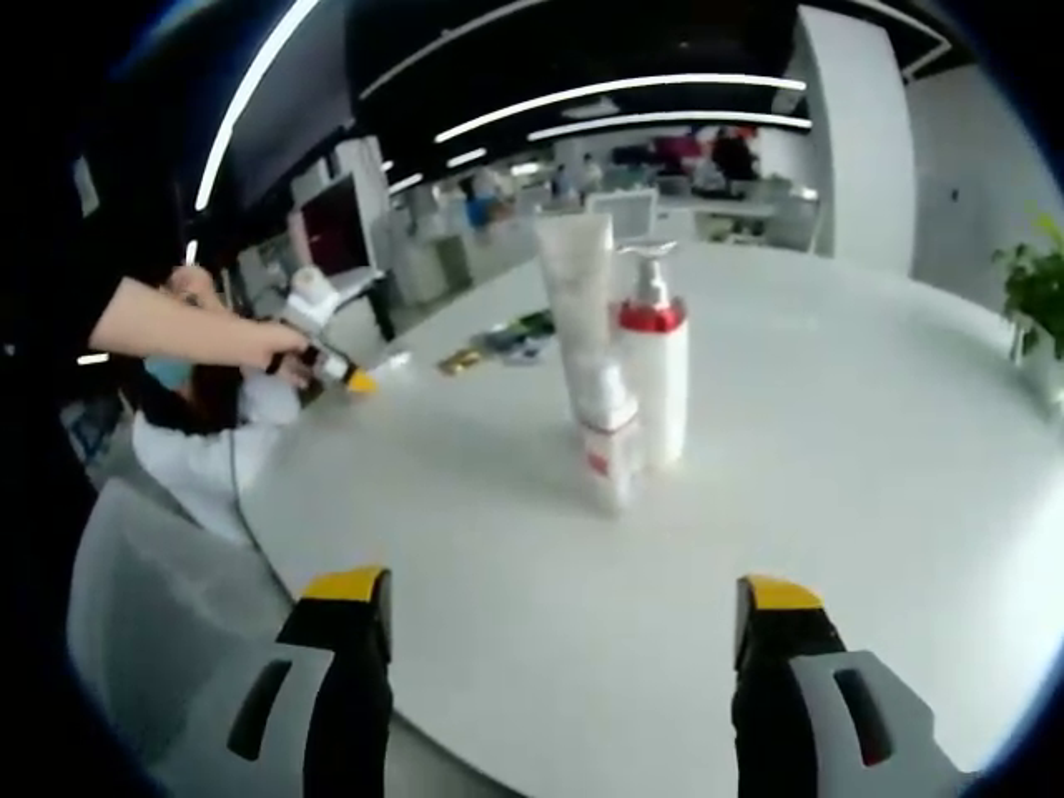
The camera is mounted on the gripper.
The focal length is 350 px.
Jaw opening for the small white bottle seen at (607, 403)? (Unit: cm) 3.3 centimeters.
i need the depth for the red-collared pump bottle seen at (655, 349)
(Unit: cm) 19.8 centimeters.
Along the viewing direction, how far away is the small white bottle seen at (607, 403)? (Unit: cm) 18.4 centimeters.
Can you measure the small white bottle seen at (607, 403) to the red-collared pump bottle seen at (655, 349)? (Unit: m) 0.047 meters.
